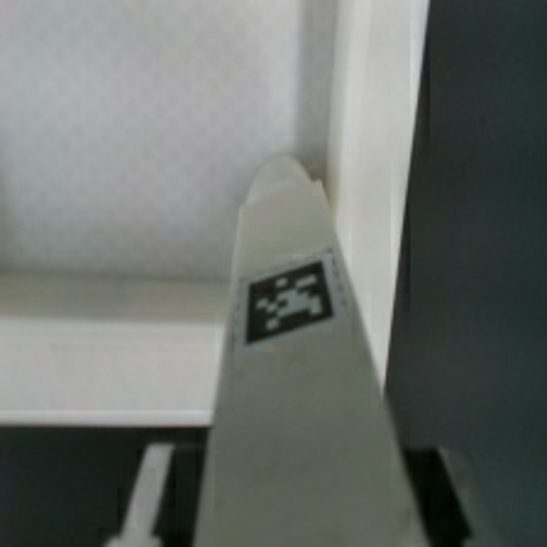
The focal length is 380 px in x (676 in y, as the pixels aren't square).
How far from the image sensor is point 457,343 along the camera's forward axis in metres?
0.201

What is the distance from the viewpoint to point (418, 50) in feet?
0.464

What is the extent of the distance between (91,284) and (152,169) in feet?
0.134

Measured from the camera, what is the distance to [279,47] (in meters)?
0.162

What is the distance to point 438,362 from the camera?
202mm

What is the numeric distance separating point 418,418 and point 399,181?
0.091m

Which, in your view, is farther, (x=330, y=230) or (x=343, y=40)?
(x=343, y=40)

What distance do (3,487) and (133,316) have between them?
0.337 ft

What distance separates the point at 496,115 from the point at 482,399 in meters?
0.086

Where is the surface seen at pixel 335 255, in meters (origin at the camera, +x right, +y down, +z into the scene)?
(0.015, -0.002, 0.100)

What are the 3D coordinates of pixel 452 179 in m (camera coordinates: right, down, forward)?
(0.082, -0.024, 0.181)

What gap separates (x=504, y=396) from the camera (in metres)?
0.210

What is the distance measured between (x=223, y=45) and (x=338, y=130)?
0.052 meters

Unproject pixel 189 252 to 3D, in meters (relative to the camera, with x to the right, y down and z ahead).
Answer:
(-0.041, -0.004, 0.178)

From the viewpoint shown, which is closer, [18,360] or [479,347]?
[18,360]

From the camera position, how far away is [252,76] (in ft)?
0.537

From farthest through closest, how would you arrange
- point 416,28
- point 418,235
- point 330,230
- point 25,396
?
point 418,235 > point 25,396 > point 416,28 > point 330,230

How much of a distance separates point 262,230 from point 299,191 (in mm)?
20

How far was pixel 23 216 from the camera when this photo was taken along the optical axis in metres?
0.169

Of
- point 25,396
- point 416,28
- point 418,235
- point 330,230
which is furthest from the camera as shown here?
point 418,235

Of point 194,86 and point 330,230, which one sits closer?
point 330,230

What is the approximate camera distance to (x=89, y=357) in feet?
0.522

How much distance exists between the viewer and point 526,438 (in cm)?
21.7
